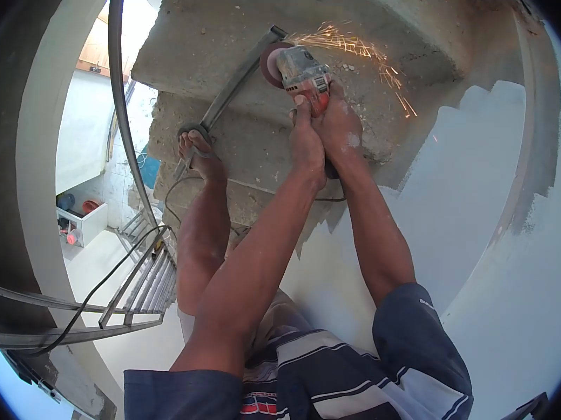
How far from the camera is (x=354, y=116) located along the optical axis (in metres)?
0.292

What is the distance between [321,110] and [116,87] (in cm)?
45.7

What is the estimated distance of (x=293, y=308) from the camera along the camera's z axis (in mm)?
612

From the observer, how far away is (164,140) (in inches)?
25.00

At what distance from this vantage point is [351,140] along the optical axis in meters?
0.289

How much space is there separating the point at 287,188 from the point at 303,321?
493 millimetres

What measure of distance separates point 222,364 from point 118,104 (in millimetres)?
580

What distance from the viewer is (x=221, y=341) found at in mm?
204

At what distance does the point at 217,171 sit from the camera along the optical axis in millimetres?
603

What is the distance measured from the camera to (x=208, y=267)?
303mm

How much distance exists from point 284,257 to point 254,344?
302 millimetres

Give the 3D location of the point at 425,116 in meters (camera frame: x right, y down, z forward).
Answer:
(0.358, -0.231, 0.408)

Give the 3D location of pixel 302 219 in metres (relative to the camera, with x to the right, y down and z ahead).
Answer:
(0.030, 0.013, 0.296)

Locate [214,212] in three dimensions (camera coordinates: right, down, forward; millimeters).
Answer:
(-144, 5, 457)

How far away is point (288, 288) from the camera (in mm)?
971

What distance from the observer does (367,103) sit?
47.1 cm
